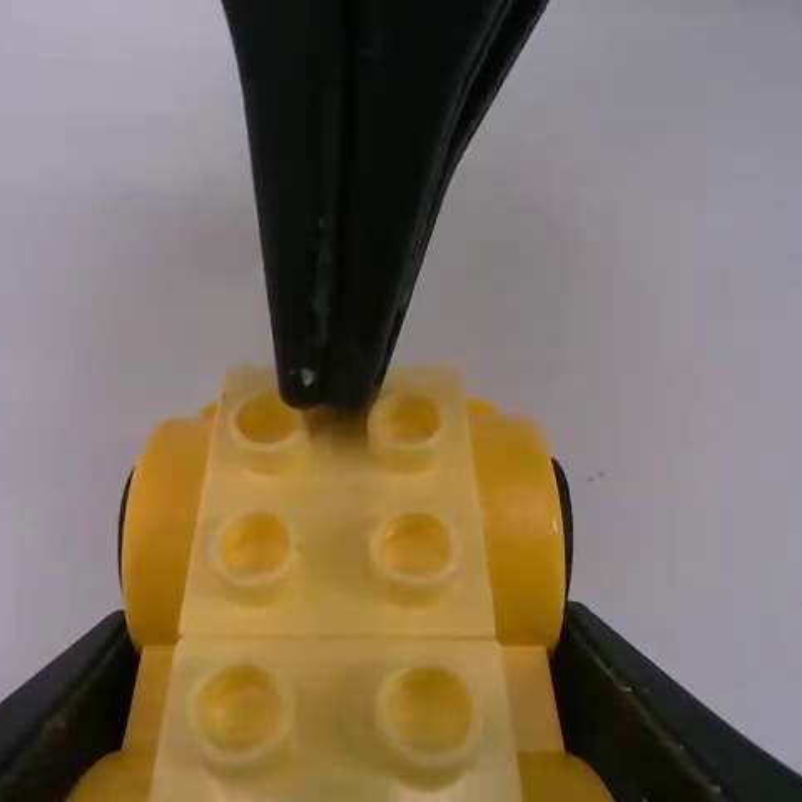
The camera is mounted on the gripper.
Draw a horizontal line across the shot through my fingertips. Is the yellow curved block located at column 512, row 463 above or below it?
Above.
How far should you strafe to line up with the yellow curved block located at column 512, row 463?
2.1 cm to the right.
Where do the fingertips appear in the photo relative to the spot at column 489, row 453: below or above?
Below.
